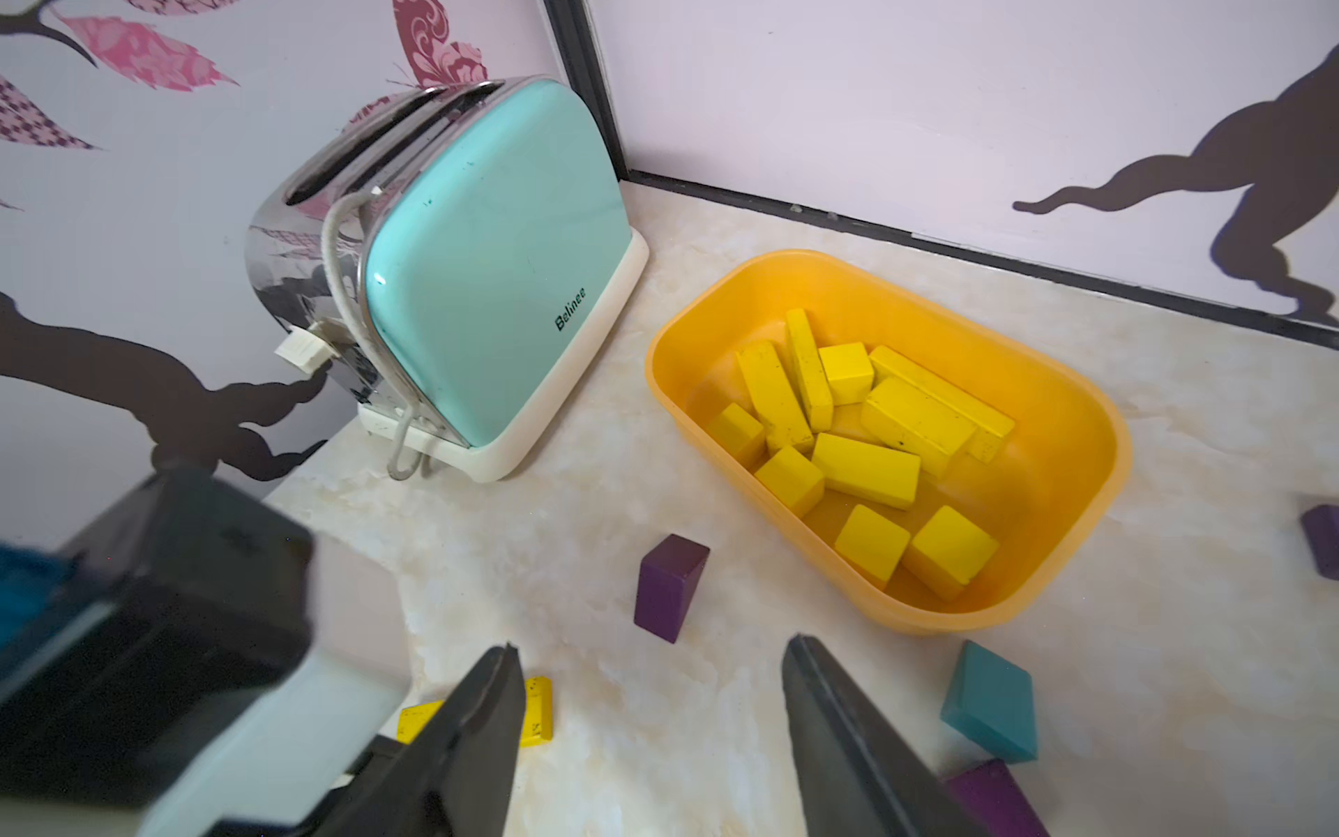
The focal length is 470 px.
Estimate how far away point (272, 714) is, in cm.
6.7
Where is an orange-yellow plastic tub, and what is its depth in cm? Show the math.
Location: (1039, 498)
Opposite edges: (740, 266), (1056, 574)
Size in the image = sqrt((1056 - 740)^2 + (574 - 266)^2) = 441 px
True size ≈ 25.4 cm
Distance from the camera = focal length * true size / size in the image = 470 * 25.4 / 441 = 27.1 cm
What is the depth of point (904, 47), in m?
0.369
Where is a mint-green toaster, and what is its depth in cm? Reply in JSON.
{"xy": [457, 207], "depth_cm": 28.3}
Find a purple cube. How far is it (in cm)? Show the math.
Location: (671, 565)
Opposite edges: (639, 576), (692, 596)
Size in the image = sqrt((692 - 639)^2 + (596 - 576)^2) = 57 px
True size ≈ 3.3 cm
Distance from the camera = focal length * true size / size in the image = 470 * 3.3 / 57 = 27.2 cm
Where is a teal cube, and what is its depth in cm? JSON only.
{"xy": [987, 704], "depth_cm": 20.5}
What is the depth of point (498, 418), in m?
0.346
